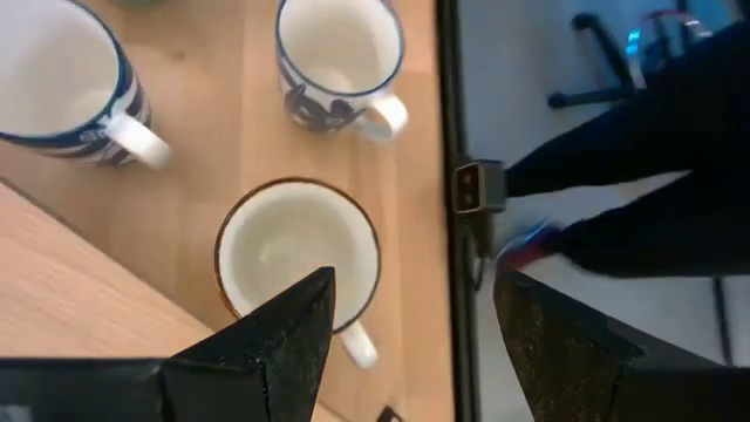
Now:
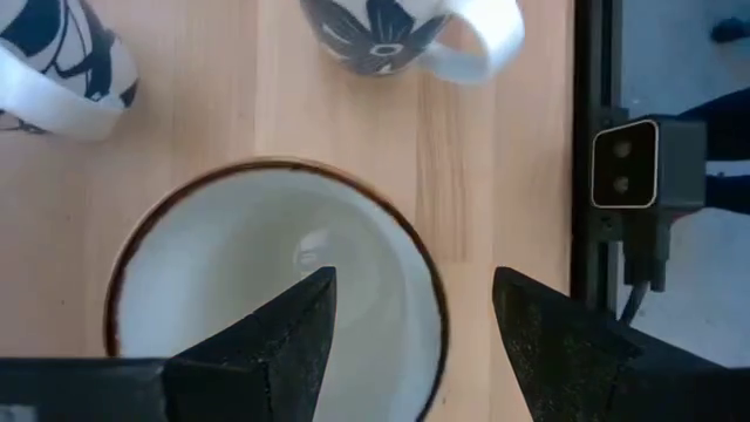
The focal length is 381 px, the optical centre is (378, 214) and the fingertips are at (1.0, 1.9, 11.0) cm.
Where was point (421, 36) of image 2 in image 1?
[354, 116]
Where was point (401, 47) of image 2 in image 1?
[343, 120]
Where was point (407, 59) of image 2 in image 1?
[343, 125]
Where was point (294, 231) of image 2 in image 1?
[275, 233]
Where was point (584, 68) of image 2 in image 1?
[447, 132]
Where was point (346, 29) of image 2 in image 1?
[315, 111]
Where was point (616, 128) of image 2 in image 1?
[463, 166]
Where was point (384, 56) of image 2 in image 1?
[333, 124]
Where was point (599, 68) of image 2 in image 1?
[455, 132]
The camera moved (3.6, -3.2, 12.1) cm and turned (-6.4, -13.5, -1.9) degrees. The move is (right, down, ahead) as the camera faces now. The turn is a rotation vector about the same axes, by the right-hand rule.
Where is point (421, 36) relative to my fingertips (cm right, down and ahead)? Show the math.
In image 1: (354, 116)
Lens distortion: small
With the camera's turn undone = (354, 116) rotated by (6.4, 13.5, 1.9) degrees = (450, 68)
Parallax in y = 68 - 36 = 32 px
Pixels from centre = 68 - 214 = -146 px
Depth = (focal length * move down - pixels from centre * move ahead) / parallax = (381 * (-3.2) - (-146) * 12.1) / 32 = (-1219.2 - (-1766.6)) / 32 = 547.4 / 32 = 17.1 cm
Right of the camera = (x - centre x) * depth / focal length = (421 - 378) * 17.1 / 381 = 1.9 cm
Down from the camera = (y - centre y) * depth / focal length = (36 - 214) * 17.1 / 381 = -8.0 cm
Offset = (right, down, depth) - fingertips = (1.9, -8.0, 17.1) - (1.0, 1.9, 11.0) = (0.9, -9.9, 6.1) cm
Between the fingers? no
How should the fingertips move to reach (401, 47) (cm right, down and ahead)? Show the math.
In image 1: (343, 120)
Lens distortion: small
With the camera's turn undone = (343, 120) rotated by (6.4, 13.5, 1.9) degrees = (438, 73)
Parallax in x = 438 - 401 = 37 px
Pixels from centre = 438 - 378 = 60 px
Depth = (focal length * move right - pixels from centre * move ahead) / parallax = (381 * 3.6 - 60 * 12.1) / 37 = (1371.6 - 726) / 37 = 645.6 / 37 = 17.4 cm
Right of the camera = (x - centre x) * depth / focal length = (401 - 378) * 17.4 / 381 = 1.1 cm
Down from the camera = (y - centre y) * depth / focal length = (47 - 214) * 17.4 / 381 = -7.6 cm
Offset = (right, down, depth) - fingertips = (1.1, -7.6, 17.4) - (1.0, 1.9, 11.0) = (0.1, -9.5, 6.4) cm
Between the fingers? no
